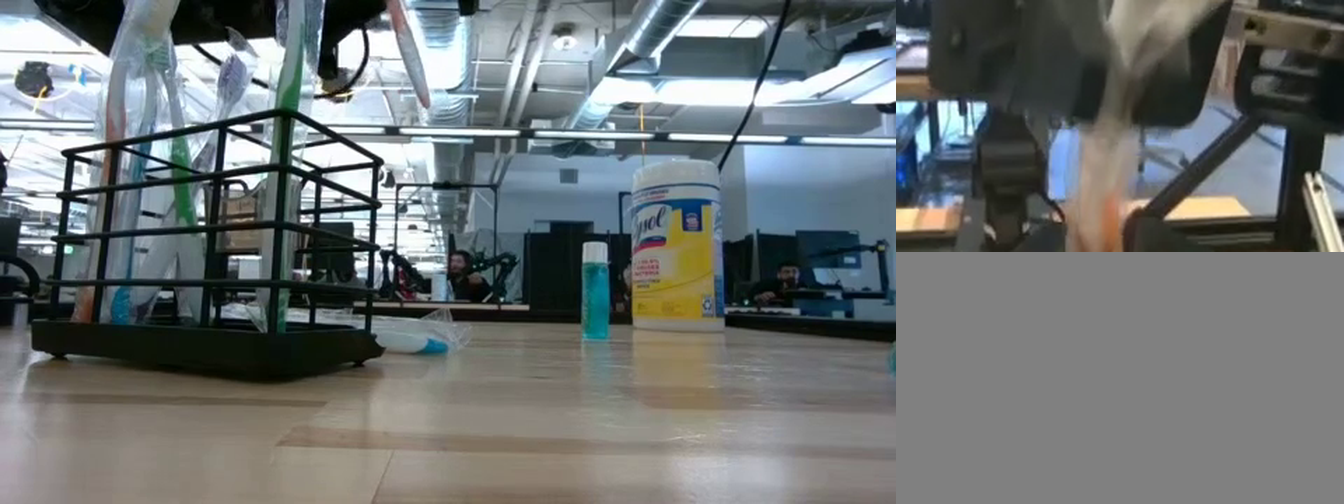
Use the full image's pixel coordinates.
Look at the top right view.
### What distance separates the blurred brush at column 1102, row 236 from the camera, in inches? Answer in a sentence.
The blurred brush at column 1102, row 236 lies at roughly 4.0 inches from the camera.

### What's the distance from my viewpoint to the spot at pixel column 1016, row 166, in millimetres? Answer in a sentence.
From where the picture was taken, the spot at pixel column 1016, row 166 is about 593 millimetres away.

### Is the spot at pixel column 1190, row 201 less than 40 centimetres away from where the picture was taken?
no

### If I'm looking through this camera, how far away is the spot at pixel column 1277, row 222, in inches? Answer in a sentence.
The distance from the camera to the spot at pixel column 1277, row 222 is 27.9 inches.

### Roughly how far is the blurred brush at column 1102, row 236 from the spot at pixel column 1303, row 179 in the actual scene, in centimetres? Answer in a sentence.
Going straight from the blurred brush at column 1102, row 236 to the spot at pixel column 1303, row 179 covers 61.9 centimetres.

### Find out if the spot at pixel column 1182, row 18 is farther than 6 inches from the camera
no

